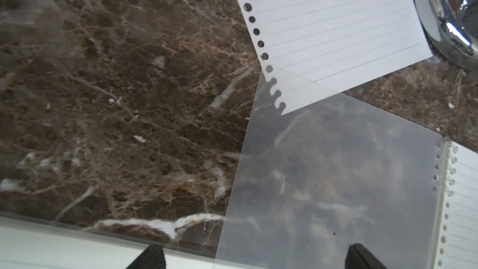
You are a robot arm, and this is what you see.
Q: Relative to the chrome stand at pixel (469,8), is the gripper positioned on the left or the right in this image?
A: left
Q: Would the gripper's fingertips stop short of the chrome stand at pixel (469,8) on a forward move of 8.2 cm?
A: yep
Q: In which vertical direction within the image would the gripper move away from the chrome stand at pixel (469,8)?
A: down
